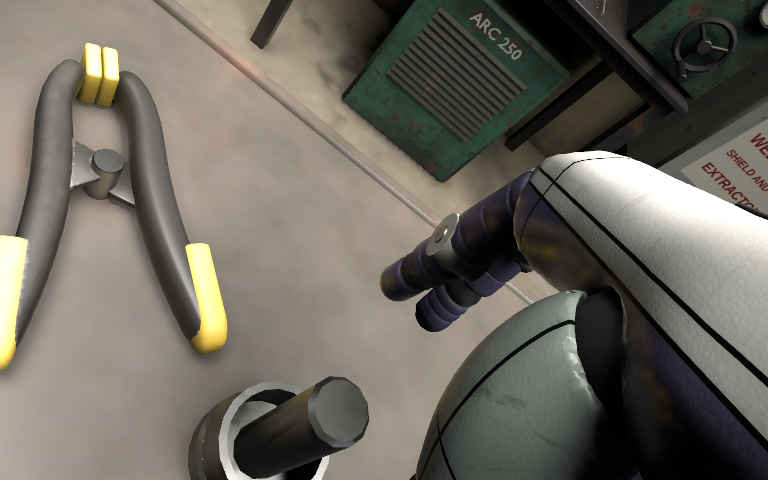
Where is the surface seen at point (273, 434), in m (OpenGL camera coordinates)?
(-0.040, -0.070, -0.196)

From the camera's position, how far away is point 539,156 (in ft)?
8.562

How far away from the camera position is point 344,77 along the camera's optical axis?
2038 mm

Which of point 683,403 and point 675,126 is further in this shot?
point 675,126

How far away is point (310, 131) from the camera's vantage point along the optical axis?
14.22 inches

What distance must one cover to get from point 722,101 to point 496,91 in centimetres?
71.5

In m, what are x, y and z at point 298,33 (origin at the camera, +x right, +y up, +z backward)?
(-0.314, 0.759, -2.005)

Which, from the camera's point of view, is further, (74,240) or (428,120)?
(428,120)

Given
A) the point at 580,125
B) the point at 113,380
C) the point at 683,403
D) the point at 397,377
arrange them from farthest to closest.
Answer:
the point at 580,125
the point at 397,377
the point at 113,380
the point at 683,403

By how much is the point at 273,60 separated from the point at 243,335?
1.750m

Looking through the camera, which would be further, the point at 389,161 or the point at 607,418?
the point at 389,161

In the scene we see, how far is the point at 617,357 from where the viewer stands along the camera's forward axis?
7.5 centimetres

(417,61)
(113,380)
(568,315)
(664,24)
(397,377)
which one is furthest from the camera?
(417,61)

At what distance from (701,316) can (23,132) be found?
284 mm

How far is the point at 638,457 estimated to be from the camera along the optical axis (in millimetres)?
69

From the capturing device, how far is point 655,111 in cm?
155.6

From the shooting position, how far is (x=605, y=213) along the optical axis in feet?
0.303

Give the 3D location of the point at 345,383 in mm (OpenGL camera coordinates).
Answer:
(-13, -49, -188)

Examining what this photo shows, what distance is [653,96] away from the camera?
153.3 cm

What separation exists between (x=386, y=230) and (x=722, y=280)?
0.296 m

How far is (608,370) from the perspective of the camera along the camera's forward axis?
0.247 feet

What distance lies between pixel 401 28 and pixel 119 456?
1670mm

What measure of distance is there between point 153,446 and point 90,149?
132 millimetres
